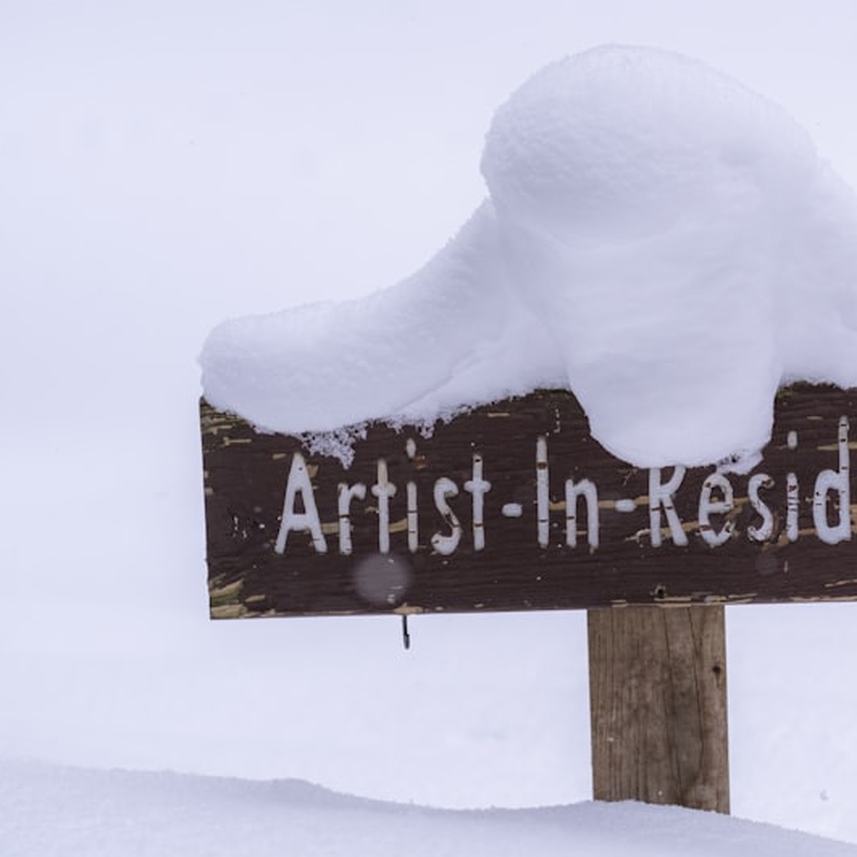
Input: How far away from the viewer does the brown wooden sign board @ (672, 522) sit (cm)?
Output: 107.0 cm.
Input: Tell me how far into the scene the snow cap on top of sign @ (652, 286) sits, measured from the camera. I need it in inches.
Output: 39.5 in.
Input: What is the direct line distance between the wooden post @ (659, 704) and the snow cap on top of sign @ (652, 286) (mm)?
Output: 306 mm.
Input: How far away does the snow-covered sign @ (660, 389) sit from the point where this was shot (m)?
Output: 1.023 m.
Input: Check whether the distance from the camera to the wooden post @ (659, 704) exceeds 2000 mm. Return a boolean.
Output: False
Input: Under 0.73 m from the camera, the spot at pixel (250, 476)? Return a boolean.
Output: False
